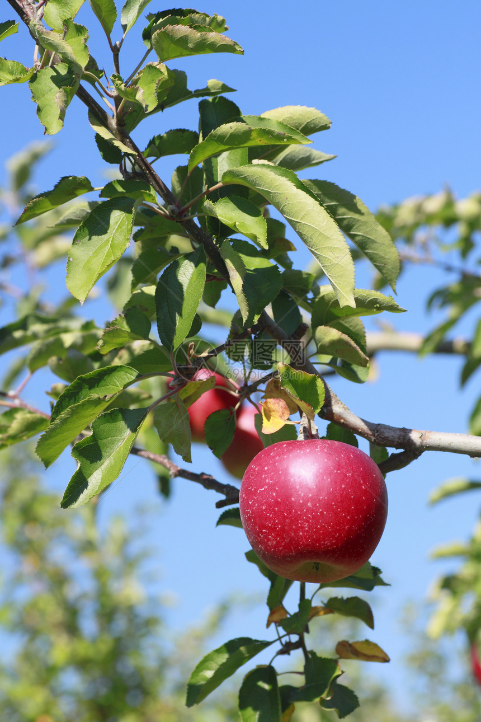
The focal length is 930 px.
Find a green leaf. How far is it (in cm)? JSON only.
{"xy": [303, 221], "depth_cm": 50.3}
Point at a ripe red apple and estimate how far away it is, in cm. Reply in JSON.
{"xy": [314, 508], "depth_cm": 50.8}
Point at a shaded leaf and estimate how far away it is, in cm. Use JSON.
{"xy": [102, 454], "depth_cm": 51.3}
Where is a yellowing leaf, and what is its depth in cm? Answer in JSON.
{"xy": [361, 651], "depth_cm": 63.2}
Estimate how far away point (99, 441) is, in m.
0.515
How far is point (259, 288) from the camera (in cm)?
54.6
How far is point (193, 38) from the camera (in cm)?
52.6
